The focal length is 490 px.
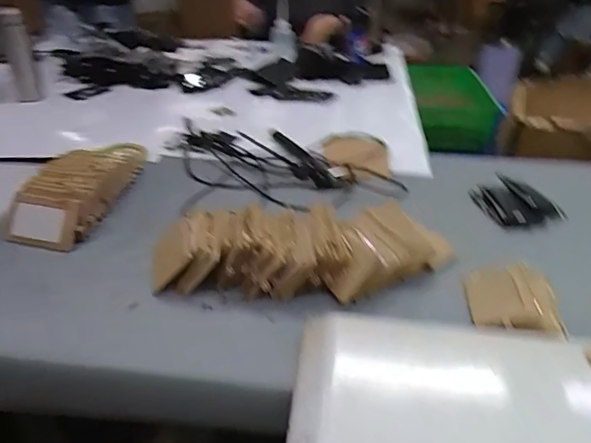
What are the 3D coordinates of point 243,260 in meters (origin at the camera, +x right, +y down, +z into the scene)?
(-0.066, 0.049, 0.612)

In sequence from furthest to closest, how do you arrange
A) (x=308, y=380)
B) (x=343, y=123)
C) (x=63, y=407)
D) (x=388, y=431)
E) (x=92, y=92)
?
(x=343, y=123) > (x=92, y=92) > (x=63, y=407) > (x=308, y=380) > (x=388, y=431)

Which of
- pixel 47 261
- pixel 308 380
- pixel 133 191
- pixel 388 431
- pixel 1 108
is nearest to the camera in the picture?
pixel 388 431

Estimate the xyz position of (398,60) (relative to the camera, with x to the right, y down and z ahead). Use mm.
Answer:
(297, -469, 1417)

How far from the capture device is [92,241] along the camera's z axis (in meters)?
0.702

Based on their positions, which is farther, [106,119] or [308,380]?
[106,119]

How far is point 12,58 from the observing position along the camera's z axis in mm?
1090

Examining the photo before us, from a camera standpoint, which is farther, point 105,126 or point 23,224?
point 105,126

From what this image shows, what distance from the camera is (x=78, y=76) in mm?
1176

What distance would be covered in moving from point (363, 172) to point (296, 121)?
0.433 m

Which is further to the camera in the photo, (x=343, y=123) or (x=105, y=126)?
(x=343, y=123)

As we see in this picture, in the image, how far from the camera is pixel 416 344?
49.6 cm

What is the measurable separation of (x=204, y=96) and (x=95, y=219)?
61.3 centimetres

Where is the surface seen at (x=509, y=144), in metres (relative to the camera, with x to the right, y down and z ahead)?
(0.717, -0.258, 1.640)

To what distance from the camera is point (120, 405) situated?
1.806 feet

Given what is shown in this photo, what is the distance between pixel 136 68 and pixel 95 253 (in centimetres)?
65.7

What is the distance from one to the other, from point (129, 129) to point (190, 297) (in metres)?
0.713

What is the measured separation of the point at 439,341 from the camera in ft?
1.624

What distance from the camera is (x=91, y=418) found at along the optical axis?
57.0cm

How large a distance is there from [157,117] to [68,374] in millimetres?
820

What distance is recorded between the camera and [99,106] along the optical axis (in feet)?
3.813

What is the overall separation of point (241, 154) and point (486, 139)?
4.176 feet

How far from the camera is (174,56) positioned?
142.1 centimetres
